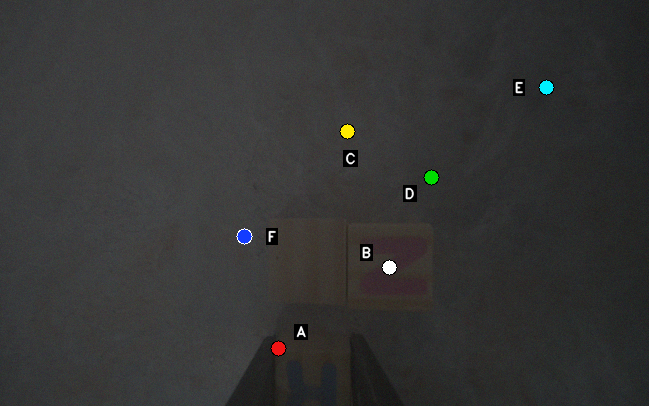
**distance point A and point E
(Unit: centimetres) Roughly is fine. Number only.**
14

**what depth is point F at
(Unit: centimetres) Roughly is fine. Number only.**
10

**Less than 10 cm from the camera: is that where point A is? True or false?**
true

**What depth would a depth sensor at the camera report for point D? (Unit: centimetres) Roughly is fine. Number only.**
9

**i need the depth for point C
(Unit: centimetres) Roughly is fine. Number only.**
10

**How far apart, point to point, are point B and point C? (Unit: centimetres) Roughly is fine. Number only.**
6

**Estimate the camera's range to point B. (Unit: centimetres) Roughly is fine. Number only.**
8

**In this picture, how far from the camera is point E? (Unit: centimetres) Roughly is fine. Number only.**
9

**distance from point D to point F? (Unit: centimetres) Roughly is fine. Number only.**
8

